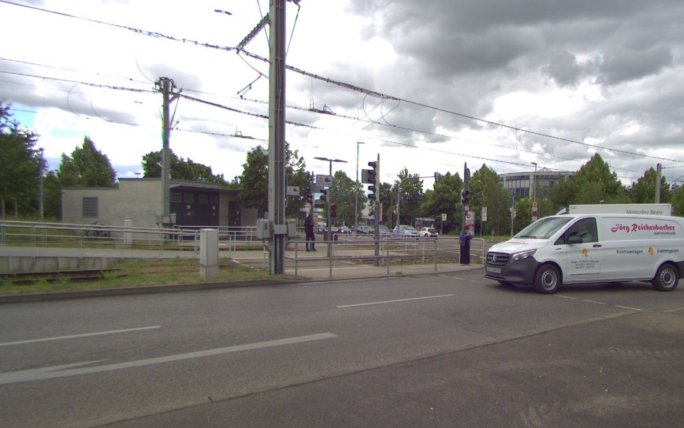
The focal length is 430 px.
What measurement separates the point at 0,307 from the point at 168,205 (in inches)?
660

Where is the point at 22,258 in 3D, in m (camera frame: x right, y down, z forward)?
(-9.82, 1.34, 13.95)

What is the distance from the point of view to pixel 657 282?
11.1 metres

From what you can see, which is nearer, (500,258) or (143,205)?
(500,258)

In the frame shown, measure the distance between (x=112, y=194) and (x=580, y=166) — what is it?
212 ft

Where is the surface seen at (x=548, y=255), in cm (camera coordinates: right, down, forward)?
(484, 92, 977)

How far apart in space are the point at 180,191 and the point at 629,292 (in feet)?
87.3

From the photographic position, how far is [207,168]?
2480 inches

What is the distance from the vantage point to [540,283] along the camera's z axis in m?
10.7

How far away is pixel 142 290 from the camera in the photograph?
9.27 meters

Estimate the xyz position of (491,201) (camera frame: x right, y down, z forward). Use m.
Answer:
(21.91, -1.68, 61.70)

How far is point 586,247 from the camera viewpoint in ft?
32.6

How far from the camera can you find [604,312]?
255 inches

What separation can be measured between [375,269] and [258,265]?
11.9 feet

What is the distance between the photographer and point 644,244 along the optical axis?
10.2 meters

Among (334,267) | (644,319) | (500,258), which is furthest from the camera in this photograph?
(334,267)

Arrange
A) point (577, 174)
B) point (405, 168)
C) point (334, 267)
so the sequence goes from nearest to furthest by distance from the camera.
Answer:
point (334, 267), point (577, 174), point (405, 168)

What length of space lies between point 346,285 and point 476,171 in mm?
70727

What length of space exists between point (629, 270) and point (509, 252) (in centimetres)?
297

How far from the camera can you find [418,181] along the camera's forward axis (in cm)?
7842

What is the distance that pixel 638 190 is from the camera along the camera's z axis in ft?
213

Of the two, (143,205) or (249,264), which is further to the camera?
(143,205)
